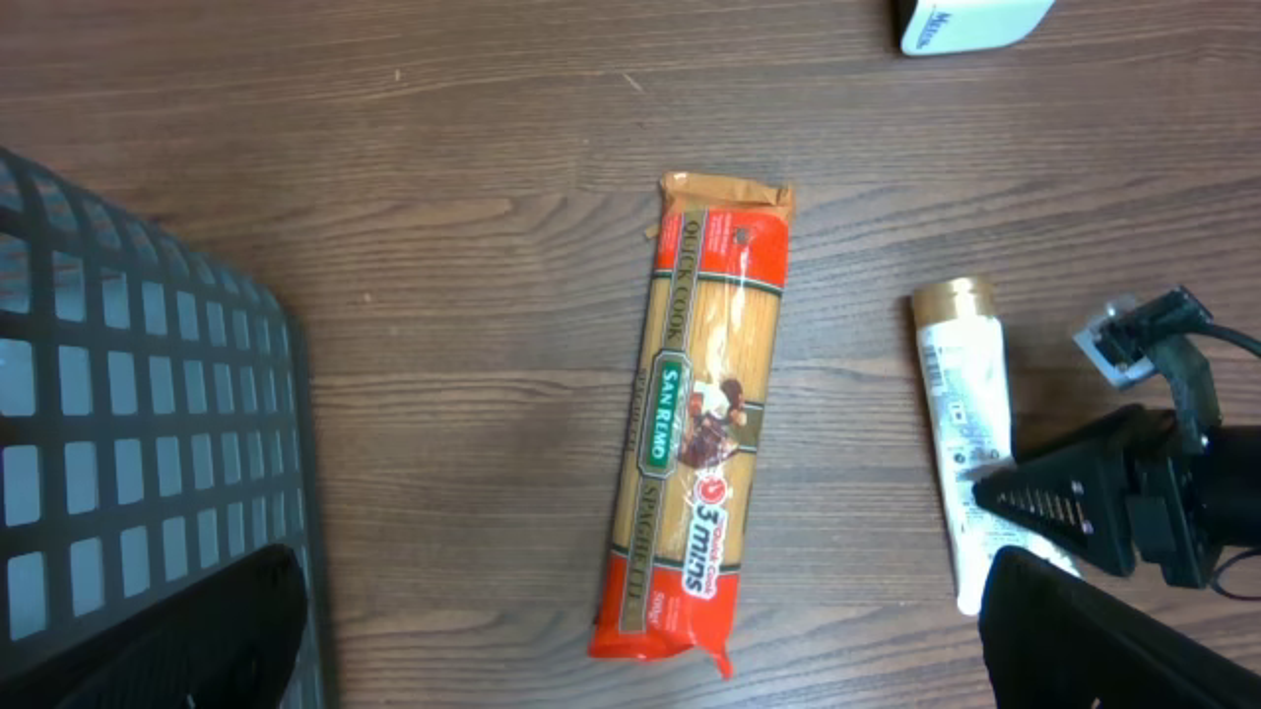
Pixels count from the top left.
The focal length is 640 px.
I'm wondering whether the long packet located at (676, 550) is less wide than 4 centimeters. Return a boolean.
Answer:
False
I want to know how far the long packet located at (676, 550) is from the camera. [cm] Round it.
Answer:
39 centimeters.
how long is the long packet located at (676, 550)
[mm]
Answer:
312 millimeters.
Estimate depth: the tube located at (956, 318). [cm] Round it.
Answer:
39 centimeters.
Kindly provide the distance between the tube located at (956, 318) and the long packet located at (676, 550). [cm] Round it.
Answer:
22 centimeters.
